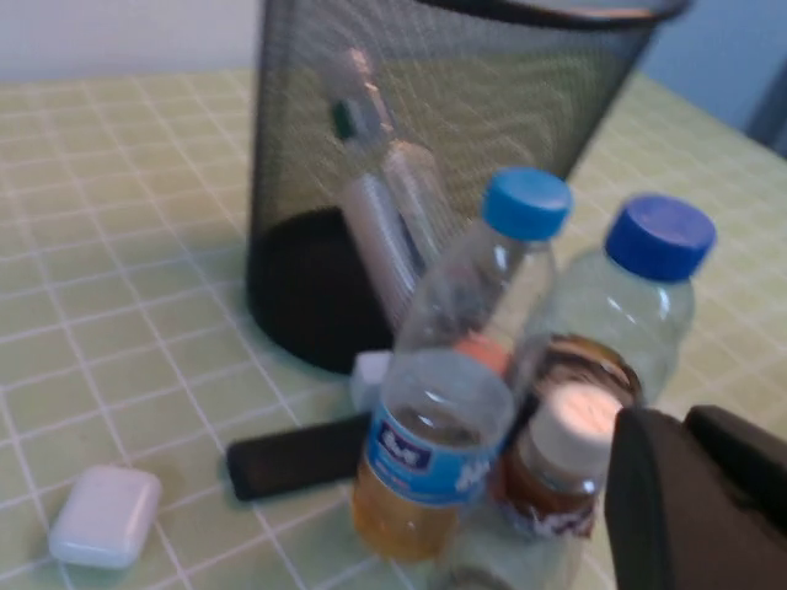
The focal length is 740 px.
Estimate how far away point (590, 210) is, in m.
0.635
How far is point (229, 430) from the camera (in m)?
0.430
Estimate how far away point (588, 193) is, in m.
0.654
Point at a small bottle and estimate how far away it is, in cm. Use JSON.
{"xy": [550, 476], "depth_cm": 29.0}
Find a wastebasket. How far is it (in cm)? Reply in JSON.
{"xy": [498, 82], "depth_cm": 38.5}
